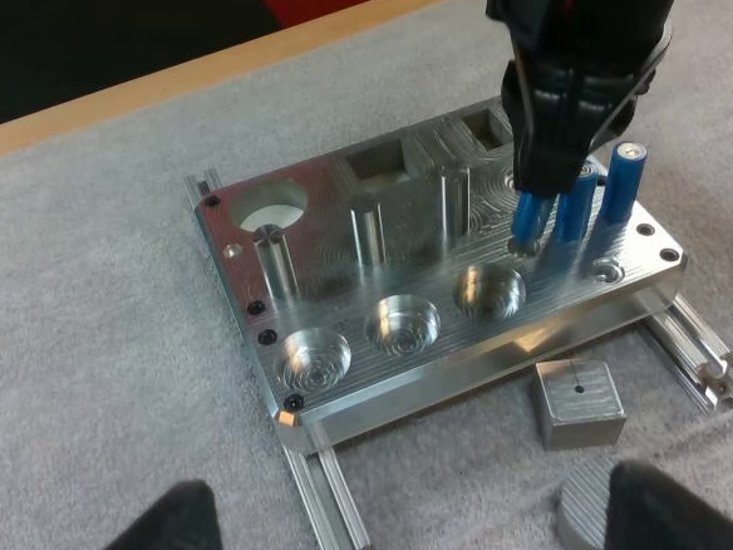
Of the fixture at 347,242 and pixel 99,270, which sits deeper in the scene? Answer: pixel 99,270
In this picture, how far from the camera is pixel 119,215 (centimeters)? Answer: 57.3
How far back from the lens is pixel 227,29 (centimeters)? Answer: 103.3
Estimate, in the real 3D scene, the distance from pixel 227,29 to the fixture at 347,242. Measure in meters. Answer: 0.678
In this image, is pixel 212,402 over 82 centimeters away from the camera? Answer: No
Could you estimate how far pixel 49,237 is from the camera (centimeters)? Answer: 56.5
